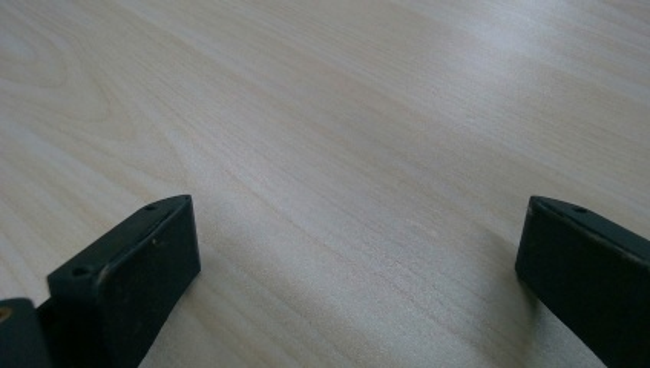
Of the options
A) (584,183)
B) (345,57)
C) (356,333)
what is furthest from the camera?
(345,57)

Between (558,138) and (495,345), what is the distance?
7.8cm

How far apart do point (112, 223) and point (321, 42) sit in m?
0.107

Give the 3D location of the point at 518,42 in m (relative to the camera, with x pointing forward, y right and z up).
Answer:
(0.145, 0.085, 0.062)

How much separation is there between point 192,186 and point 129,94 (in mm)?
53

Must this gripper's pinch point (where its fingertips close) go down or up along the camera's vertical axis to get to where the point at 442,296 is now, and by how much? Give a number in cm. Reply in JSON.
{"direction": "down", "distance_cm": 2.5}

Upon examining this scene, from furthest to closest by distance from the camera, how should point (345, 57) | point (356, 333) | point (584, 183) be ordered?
point (345, 57) > point (584, 183) > point (356, 333)

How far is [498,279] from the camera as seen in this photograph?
95 millimetres

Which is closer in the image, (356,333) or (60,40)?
(356,333)

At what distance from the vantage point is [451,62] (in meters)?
0.139

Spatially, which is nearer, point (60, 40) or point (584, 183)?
point (584, 183)

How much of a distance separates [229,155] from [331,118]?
0.039 metres

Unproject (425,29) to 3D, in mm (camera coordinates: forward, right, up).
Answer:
(149, 45, 69)

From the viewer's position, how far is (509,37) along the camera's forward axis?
14.7 centimetres

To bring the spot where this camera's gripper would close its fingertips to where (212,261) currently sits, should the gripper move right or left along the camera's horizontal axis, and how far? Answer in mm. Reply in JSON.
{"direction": "left", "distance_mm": 42}

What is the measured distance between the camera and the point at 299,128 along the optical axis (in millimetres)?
122

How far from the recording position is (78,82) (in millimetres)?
134

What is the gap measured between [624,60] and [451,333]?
0.140 m

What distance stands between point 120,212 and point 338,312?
2.93 inches

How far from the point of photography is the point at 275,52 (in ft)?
0.466

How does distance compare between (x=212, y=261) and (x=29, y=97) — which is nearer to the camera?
(x=212, y=261)

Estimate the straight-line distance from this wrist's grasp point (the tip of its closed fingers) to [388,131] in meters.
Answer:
0.031

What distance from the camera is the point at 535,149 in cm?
11.7

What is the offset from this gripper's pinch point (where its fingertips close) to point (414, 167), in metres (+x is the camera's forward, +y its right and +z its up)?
(0.001, 0.022, 0.012)

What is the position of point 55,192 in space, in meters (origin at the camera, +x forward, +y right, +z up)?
(0.108, -0.088, -0.003)

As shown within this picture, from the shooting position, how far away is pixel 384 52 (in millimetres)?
142

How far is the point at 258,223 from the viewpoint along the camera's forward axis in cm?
10.3
